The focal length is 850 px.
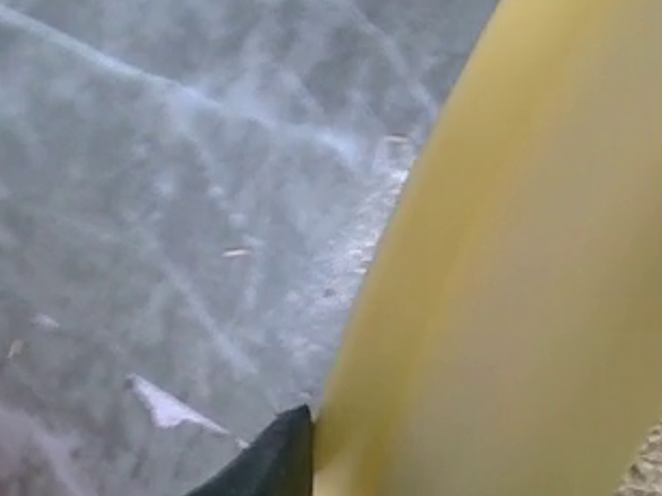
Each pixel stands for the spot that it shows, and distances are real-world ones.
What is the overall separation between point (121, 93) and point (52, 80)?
0.061 ft

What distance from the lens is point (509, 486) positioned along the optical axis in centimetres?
9.3

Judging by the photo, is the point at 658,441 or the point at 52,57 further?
the point at 52,57

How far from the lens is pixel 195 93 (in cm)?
23.1

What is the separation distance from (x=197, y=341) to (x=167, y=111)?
0.063 m

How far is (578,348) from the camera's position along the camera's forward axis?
93mm

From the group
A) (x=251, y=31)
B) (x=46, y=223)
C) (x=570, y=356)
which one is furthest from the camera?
(x=46, y=223)

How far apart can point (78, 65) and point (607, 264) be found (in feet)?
0.589

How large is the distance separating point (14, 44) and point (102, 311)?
0.074 meters

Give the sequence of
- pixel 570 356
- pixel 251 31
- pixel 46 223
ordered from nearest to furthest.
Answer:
pixel 570 356, pixel 251 31, pixel 46 223

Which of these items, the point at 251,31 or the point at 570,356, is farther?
the point at 251,31

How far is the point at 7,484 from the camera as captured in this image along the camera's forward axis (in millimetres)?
270

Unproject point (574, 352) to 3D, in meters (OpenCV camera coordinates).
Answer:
(0.028, 0.012, 0.093)

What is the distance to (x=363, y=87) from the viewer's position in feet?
0.725

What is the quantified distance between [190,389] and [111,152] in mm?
69

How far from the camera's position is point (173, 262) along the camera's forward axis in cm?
24.2

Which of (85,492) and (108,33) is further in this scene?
(85,492)

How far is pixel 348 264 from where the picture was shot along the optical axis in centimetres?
23.1

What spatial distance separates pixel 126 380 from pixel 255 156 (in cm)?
7.7

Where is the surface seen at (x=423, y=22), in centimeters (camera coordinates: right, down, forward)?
(2.4, -5.5, 21.4)

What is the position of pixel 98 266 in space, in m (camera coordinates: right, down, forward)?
(-0.064, 0.006, 0.248)

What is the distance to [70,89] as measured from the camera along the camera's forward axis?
0.239 m

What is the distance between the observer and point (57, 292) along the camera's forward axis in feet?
0.827
